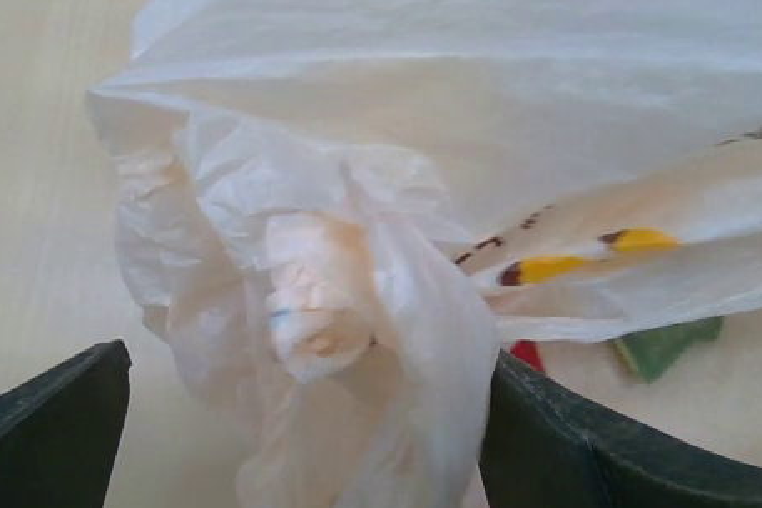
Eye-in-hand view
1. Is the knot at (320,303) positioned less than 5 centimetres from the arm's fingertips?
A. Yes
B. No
A. Yes
